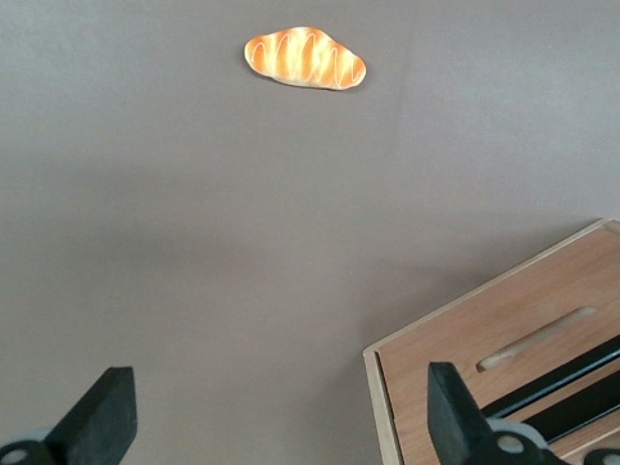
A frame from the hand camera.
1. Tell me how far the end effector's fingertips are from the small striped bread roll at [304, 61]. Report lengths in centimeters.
41.3cm.
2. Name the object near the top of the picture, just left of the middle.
A bread loaf, possibly a toy
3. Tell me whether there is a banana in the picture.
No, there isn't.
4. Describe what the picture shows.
A toy-like striped bread loaf lies on a plain grey surface, with part of a wooden box-like object at the lower right and two dark gripper fingers at the bottom edge.
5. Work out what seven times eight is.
Seven times eight is fifty-six.
